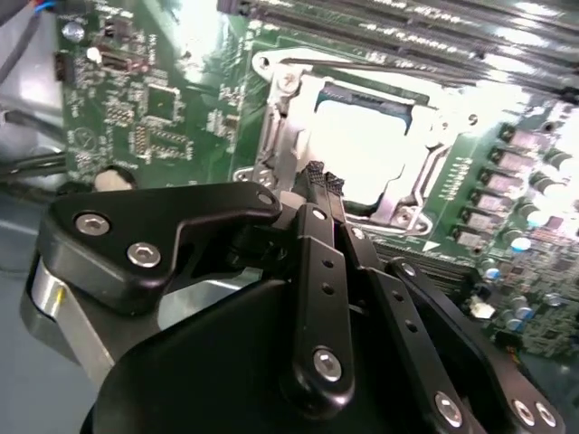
* **lens-to-pixel (x=220, y=48) distance:** 15.6 cm
* **distant one of pixel (x=128, y=78), pixel (x=125, y=338):** pixel (x=128, y=78)
* **nearer of pixel (x=542, y=107) and pixel (x=125, y=228):** pixel (x=125, y=228)
* **pixel (x=297, y=83) z-depth:** 15.3 cm
* **estimated 3D distance, pixel (x=220, y=48) to pixel (x=128, y=78):** 4.7 cm
